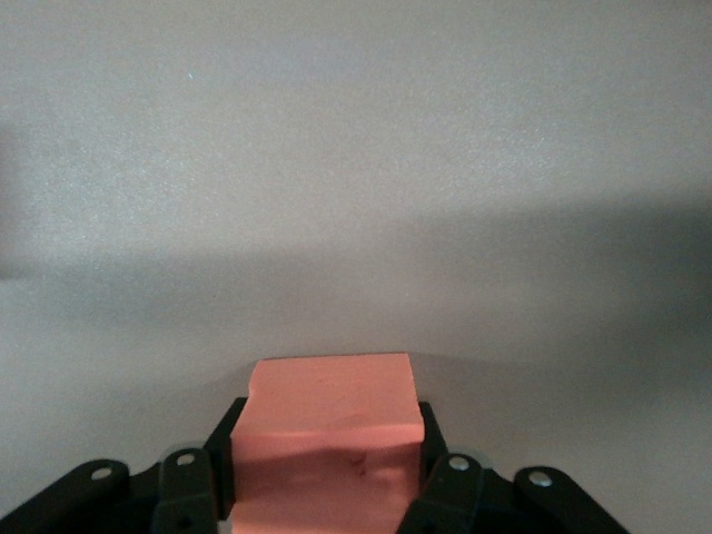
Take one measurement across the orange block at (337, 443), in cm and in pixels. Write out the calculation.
Physical size ~ 5.3 cm
Opposite edges: (233, 443), (421, 443)
Size in pixels = 421 - 233 = 188 px
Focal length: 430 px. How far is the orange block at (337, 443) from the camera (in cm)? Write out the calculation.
Depth = focal length * physical size / size in pixels = 430 * 5.3 / 188 = 12.1 cm
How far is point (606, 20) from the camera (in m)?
0.160
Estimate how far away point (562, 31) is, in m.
0.160
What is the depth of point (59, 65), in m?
0.163
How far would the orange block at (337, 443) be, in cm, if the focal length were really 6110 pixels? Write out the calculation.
Depth = focal length * physical size / size in pixels = 6110 * 5.3 / 188 = 172.2 cm
